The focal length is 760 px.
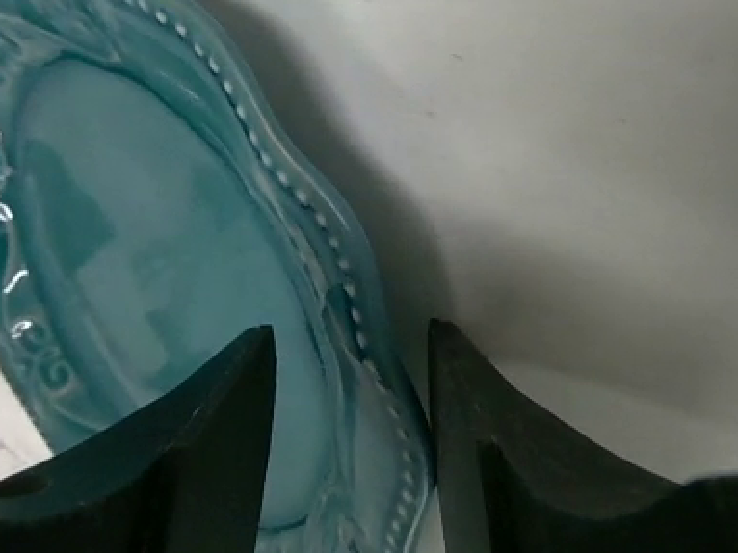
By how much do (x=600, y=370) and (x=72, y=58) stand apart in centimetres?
13.6

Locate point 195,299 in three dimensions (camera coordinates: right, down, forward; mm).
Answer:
(-42, 5, 186)

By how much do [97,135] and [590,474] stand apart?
151mm

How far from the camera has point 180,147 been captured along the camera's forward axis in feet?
0.54

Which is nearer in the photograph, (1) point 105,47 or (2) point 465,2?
(2) point 465,2

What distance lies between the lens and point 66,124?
191mm

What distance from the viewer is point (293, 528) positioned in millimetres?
184

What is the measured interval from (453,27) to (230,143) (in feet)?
0.17

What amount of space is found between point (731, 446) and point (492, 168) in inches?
2.28

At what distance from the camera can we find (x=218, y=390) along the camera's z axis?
4.18 inches

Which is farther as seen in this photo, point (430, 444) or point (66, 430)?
point (66, 430)

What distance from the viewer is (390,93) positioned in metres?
0.13

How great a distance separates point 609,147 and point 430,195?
37 mm

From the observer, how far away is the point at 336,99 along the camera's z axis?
144 millimetres

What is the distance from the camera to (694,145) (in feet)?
0.34

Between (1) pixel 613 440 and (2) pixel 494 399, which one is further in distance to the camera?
(1) pixel 613 440

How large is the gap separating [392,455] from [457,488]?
4.6 centimetres

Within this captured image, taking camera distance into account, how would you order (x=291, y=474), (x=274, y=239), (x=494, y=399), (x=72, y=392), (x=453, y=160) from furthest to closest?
1. (x=72, y=392)
2. (x=291, y=474)
3. (x=274, y=239)
4. (x=453, y=160)
5. (x=494, y=399)

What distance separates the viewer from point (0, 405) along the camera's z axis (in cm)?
37.4

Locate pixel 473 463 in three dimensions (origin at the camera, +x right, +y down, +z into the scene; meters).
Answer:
(0.011, 0.021, 0.085)

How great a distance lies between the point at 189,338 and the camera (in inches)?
7.63

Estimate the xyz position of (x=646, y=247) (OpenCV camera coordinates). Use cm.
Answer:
(4.2, -0.4, 11.4)

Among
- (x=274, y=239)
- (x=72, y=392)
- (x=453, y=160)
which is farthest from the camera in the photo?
(x=72, y=392)
